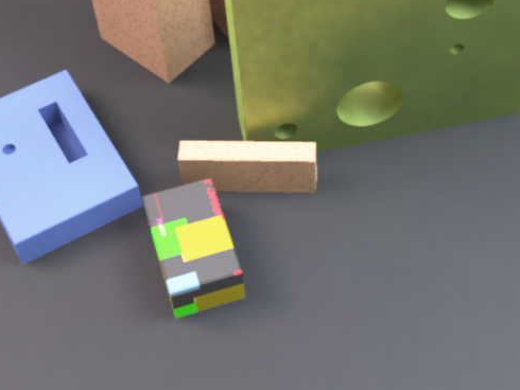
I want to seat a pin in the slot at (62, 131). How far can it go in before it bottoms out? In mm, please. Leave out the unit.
17

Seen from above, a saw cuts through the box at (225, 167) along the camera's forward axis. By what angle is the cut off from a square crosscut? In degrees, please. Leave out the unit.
3

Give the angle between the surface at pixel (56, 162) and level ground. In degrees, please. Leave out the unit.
0

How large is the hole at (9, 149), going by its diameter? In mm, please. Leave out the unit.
7

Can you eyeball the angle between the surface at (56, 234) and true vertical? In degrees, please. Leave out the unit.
0

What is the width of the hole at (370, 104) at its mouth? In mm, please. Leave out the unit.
35

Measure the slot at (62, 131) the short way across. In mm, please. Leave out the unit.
10

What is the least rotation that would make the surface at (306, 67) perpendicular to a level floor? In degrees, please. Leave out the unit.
0

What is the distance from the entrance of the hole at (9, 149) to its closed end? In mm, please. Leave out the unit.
4

